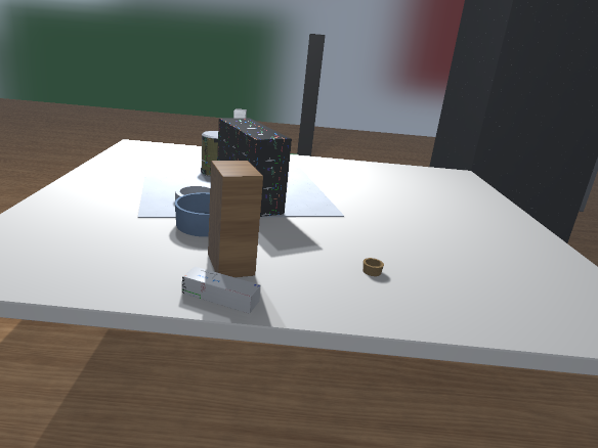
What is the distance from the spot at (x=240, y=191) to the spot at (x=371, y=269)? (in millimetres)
Roughly 264mm.
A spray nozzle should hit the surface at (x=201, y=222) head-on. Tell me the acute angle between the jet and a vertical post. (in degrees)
Roughly 86 deg.
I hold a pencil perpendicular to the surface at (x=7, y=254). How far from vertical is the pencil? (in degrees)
Roughly 0 deg.
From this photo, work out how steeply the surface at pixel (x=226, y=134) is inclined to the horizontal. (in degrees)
Roughly 90 deg.
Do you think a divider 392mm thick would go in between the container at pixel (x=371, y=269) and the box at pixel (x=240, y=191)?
No.
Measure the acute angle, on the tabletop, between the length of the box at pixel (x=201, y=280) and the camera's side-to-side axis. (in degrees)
Roughly 18 deg.
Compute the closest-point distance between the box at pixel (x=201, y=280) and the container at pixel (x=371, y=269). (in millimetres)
Roughly 206mm.
